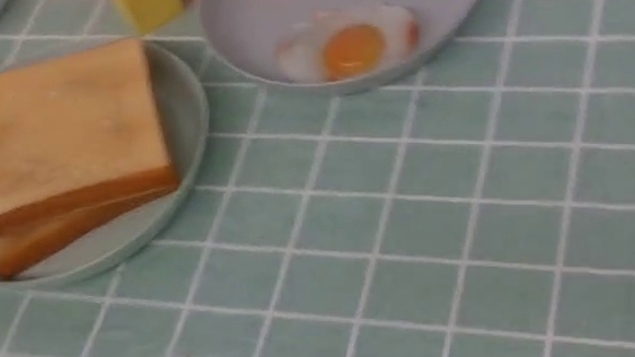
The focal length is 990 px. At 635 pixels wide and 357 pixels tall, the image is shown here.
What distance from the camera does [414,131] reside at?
22.72 inches

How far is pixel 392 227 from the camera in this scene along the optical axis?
537mm

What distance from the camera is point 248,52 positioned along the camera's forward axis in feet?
2.115

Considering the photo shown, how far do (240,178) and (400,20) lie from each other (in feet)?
0.467

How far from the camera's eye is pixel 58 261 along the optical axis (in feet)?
1.896

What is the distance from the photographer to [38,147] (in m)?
0.558

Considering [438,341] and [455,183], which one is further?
[455,183]

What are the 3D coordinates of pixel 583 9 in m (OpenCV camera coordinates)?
(0.160, -0.101, 0.605)

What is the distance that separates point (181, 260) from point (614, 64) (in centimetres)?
27.0

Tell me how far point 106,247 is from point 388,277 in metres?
0.170

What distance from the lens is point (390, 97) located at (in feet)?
1.965

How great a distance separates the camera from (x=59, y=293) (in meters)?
0.567

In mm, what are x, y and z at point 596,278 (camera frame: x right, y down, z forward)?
(138, 50, 485)

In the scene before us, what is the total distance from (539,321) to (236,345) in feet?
0.512

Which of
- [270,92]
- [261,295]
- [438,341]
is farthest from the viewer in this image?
[270,92]

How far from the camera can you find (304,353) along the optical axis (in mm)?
499

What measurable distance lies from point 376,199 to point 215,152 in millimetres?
112

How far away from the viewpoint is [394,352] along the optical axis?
48.7cm

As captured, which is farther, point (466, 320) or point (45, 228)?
point (45, 228)

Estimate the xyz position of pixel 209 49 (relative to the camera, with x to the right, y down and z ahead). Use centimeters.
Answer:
(-6.8, -8.0, 63.6)

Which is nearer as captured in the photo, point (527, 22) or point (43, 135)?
point (43, 135)

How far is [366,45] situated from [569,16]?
123mm

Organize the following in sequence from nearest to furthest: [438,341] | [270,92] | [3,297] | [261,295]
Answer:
[438,341] → [261,295] → [3,297] → [270,92]
